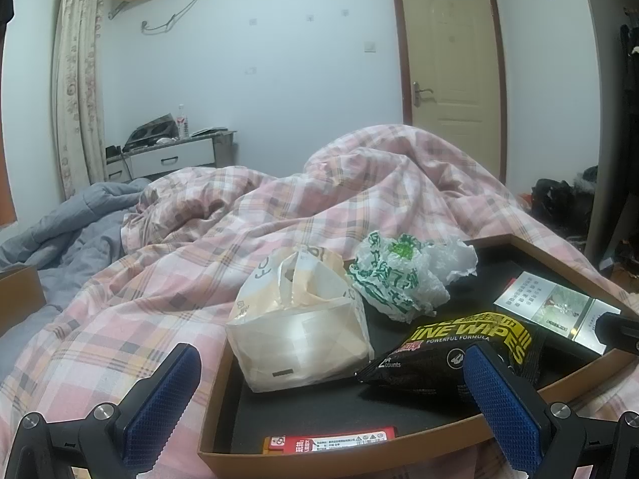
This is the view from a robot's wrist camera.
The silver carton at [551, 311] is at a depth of 16.9 centimeters.
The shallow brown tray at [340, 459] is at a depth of 11.7 centimeters.
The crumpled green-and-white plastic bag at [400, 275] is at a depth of 23.7 centimeters.
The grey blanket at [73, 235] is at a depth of 58.2 centimeters.
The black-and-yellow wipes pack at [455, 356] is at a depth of 14.7 centimeters.
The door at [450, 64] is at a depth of 172.0 centimeters.
